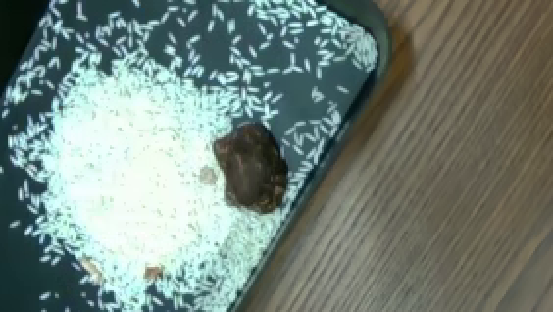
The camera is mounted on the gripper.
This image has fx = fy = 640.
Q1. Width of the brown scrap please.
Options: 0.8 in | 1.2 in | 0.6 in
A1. 1.2 in

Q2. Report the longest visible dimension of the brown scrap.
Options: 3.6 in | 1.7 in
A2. 1.7 in

